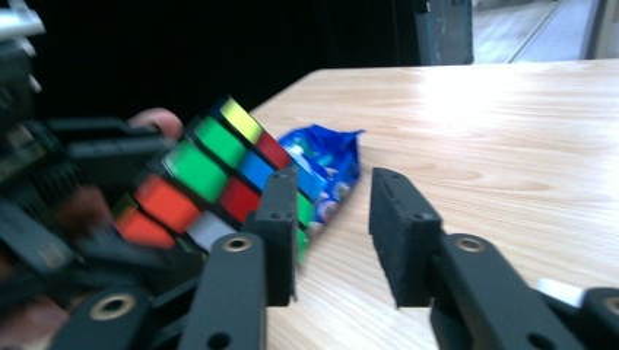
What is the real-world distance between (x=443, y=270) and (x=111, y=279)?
110 millimetres

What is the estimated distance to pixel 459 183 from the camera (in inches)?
11.02

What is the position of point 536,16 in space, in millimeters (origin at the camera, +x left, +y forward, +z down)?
(-1691, 2335, -1173)

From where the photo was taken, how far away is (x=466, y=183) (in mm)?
277

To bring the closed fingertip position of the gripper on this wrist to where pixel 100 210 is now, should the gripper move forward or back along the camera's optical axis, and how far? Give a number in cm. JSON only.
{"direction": "forward", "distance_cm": 5.1}

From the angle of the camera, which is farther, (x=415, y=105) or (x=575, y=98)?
(x=415, y=105)

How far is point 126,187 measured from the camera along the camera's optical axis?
163 millimetres

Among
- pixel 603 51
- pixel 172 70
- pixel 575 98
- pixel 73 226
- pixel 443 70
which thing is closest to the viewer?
pixel 73 226

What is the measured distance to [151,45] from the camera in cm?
99.1

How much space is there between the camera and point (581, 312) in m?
0.054

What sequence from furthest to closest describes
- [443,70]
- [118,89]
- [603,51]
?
[603,51] → [118,89] → [443,70]

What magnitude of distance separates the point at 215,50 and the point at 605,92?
3.657ft

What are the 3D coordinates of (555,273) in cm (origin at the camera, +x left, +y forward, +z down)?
(-15.1, 19.2, 6.0)

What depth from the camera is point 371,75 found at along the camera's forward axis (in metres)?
0.561

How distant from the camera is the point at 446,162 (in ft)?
1.007

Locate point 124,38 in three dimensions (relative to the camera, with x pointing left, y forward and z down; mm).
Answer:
(545, 935, -405)

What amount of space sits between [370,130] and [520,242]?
224 millimetres

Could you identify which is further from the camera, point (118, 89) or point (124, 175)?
point (118, 89)

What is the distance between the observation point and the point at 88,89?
2.919 ft

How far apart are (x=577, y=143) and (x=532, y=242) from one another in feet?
0.413

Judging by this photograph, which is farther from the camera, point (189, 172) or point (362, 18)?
point (362, 18)

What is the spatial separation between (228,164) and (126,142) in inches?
2.46

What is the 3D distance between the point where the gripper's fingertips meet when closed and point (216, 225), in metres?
0.055

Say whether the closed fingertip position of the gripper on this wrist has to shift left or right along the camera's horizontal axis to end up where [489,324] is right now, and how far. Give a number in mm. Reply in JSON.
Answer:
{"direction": "right", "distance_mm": 18}

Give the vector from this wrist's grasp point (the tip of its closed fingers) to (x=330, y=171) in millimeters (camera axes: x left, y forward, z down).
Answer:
(-14, 222, -10)

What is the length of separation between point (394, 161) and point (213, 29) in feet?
3.422

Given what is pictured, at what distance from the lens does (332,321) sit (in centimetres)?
21.3
